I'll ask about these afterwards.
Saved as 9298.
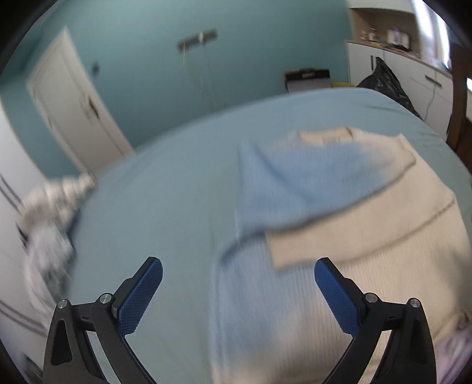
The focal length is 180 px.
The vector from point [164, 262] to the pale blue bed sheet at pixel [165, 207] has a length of 14.5 cm.
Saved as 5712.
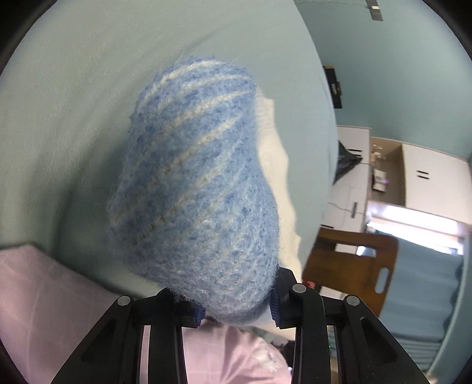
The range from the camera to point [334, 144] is 77.9 cm.
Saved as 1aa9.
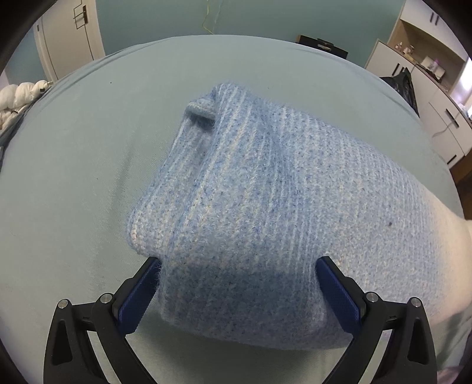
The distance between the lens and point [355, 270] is 9.8 cm.
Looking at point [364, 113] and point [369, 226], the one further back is point [364, 113].
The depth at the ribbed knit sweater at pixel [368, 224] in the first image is 25.0 cm.
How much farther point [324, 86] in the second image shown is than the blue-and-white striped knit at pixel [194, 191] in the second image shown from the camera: 48.1 cm.
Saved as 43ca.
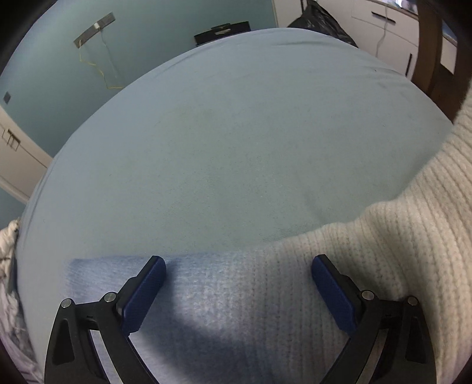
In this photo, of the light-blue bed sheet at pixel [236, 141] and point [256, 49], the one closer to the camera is the light-blue bed sheet at pixel [236, 141].
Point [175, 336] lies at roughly 8.6 cm from the camera.
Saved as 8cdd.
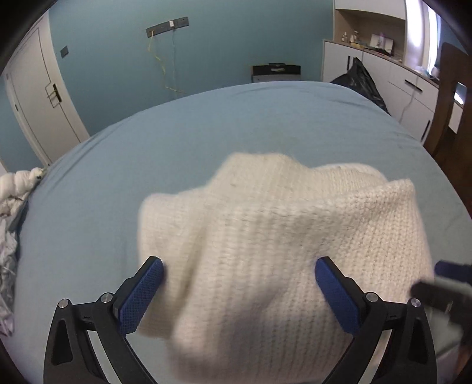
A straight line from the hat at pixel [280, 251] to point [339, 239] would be 4.3 cm long.
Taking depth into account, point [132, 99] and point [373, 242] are 181.6 cm apart.
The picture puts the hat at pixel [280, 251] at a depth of 10.3 cm.
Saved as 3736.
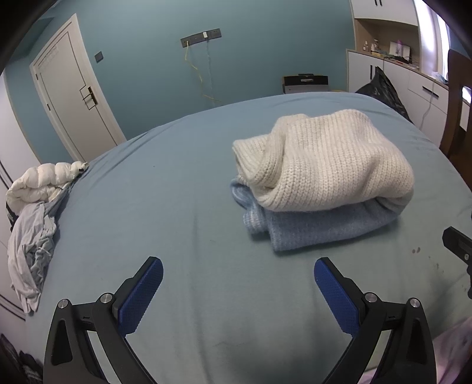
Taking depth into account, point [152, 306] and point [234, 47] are 171.9 cm apart.
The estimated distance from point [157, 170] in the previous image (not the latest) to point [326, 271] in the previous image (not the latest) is 36.0 cm.
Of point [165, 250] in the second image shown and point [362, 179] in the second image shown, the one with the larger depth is point [362, 179] in the second image shown.
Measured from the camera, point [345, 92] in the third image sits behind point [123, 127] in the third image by 8.8 cm.
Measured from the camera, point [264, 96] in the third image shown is 17.6 cm away.
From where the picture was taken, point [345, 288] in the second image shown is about 66.8 cm away.
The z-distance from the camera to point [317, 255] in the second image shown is 85.7 cm.
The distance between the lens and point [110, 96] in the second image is 8.5 cm.
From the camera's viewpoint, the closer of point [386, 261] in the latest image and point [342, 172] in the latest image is point [342, 172] in the latest image.
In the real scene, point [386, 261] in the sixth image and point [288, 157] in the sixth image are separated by 25.8 cm, point to point.
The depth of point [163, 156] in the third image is 12.8 cm.
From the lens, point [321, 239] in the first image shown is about 26.3 cm away.
